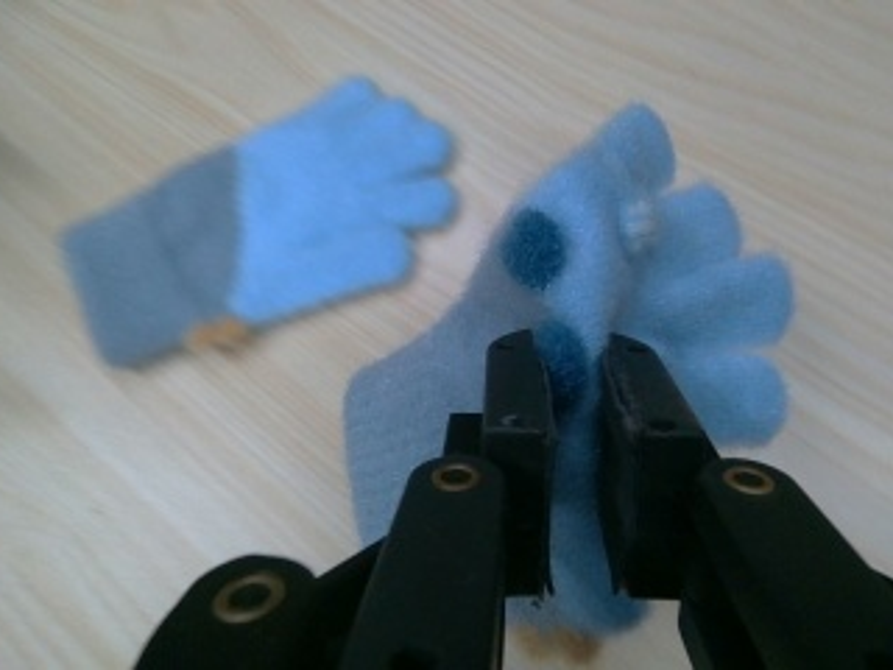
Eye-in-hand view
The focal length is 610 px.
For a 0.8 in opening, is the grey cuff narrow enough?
no
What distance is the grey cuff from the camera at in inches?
7.9
